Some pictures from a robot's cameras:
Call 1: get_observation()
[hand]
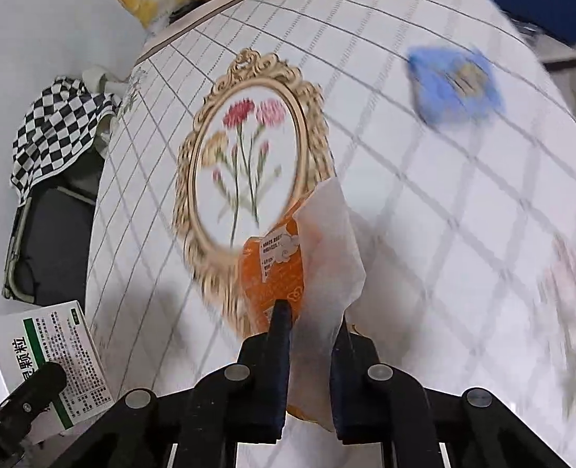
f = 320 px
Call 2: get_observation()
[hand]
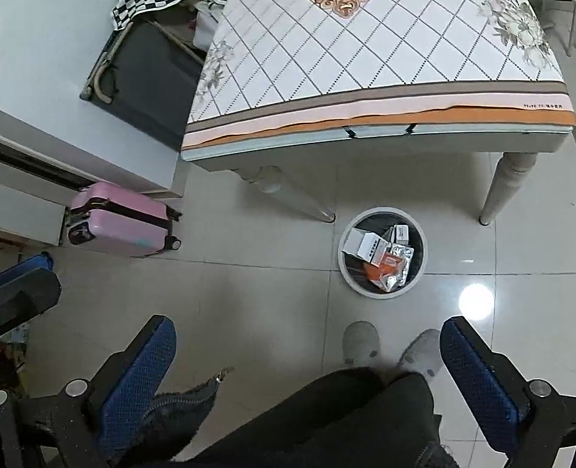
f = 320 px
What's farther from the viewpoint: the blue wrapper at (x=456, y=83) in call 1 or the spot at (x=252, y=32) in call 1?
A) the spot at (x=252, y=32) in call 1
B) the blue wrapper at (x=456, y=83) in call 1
A)
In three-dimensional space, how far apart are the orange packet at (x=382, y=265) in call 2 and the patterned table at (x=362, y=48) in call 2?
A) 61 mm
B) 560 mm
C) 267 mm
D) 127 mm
B)
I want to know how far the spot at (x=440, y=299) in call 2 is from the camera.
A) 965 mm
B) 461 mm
A)
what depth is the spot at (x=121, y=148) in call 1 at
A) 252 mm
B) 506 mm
B)
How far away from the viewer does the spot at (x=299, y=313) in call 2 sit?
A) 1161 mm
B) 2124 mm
A)
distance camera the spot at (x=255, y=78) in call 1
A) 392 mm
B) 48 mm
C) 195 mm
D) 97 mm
A)
